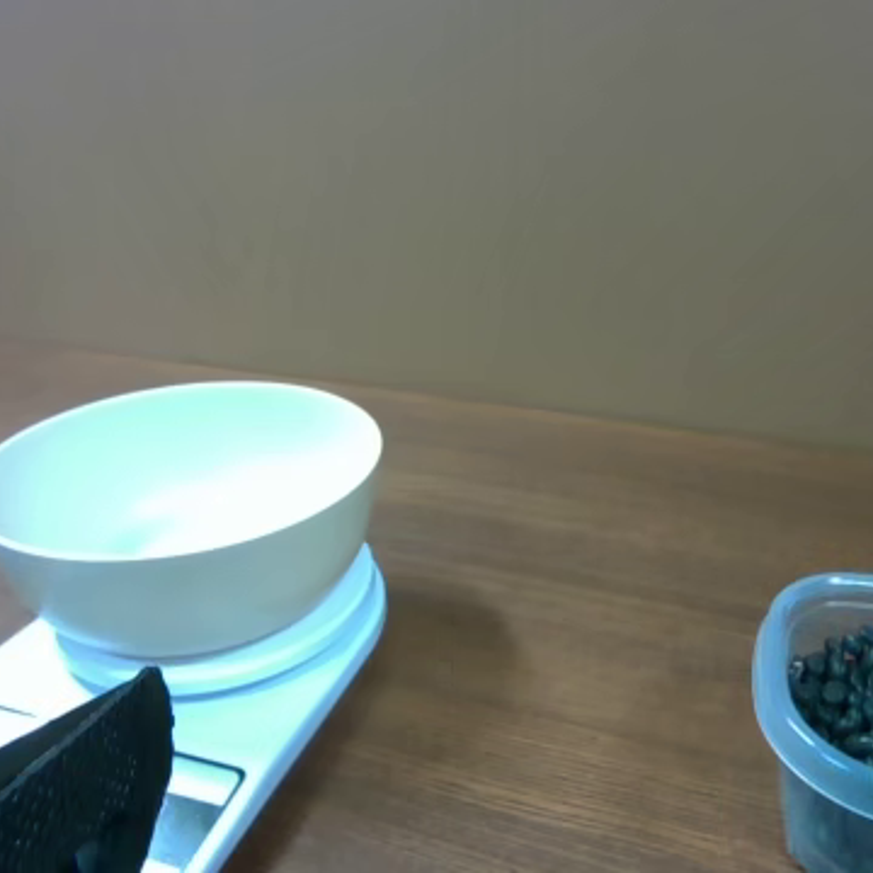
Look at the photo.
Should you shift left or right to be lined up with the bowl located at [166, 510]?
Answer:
Left.
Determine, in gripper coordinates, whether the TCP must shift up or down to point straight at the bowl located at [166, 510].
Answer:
To aim directly at the bowl located at [166, 510], the end effector must shift, in its own frame, down.
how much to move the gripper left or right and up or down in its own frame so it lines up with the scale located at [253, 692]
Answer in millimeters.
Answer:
It's 125 mm to the left and 159 mm down in the gripper's frame.
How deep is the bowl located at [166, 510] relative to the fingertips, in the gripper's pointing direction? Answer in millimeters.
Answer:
It's 278 mm.
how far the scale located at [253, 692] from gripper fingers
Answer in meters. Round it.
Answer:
0.27 m in a straight line.
